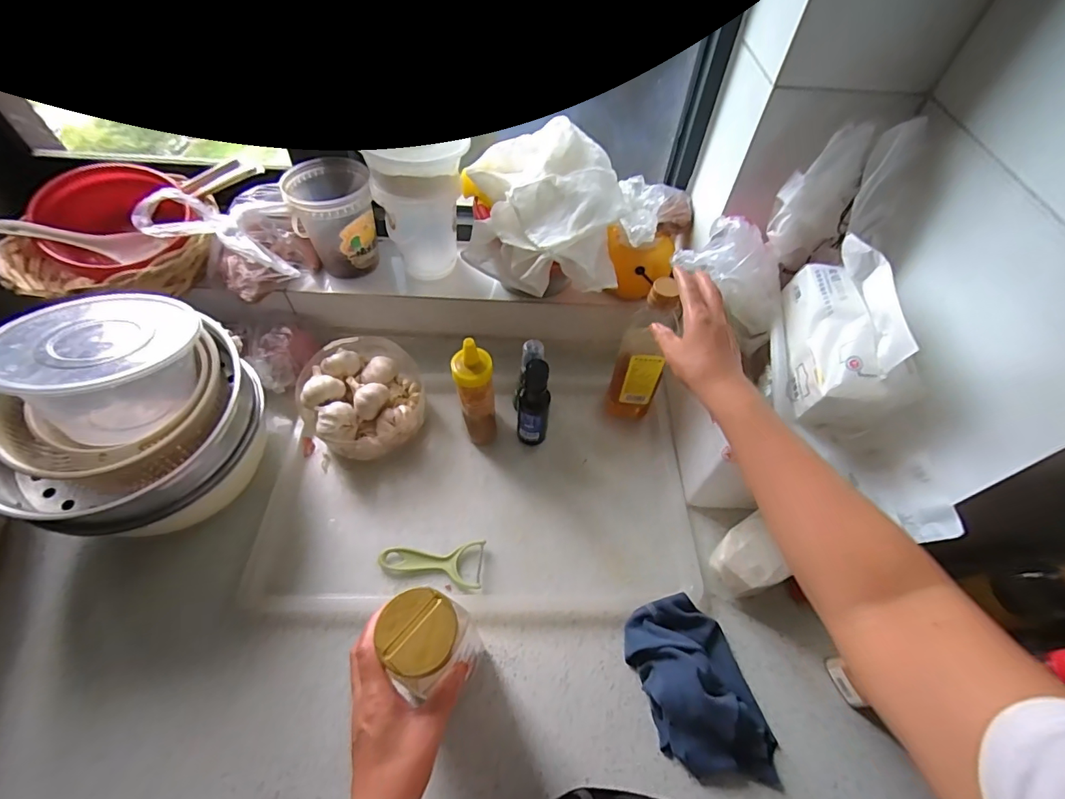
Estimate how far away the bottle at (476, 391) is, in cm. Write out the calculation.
Edges: (470, 337), (476, 445)
Real size ≈ 14.5 cm
Size in pixels = √((476 − 470)² + (445 − 337)²) = 108 px
Focal length ≈ 470 px
Depth = focal length × real size ÷ size in pixels = 470 × 14.5 ÷ 108 = 63.1 cm
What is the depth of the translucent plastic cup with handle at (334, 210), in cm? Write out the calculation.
Edges: (333, 156), (334, 277)
Real size ≈ 17.9 cm
Size in pixels = √((334 − 333)² + (277 − 156)²) = 121 px
Depth = focal length × real size ÷ size in pixels = 470 × 17.9 ÷ 121 = 69.5 cm
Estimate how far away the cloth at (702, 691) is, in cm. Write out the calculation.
Edges: (677, 593), (772, 788)
Real size ≈ 22.7 cm
Size in pixels = √((772 − 677)² + (788 − 593)²) = 217 px
Depth = focal length × real size ÷ size in pixels = 470 × 22.7 ÷ 217 = 49.2 cm
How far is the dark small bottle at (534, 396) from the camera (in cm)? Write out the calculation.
Edges: (539, 358), (527, 445)
Real size ≈ 12.0 cm
Size in pixels = √((539 − 527)² + (445 − 358)²) = 88 px
Depth = focal length × real size ÷ size in pixels = 470 × 12.0 ÷ 88 = 64.1 cm
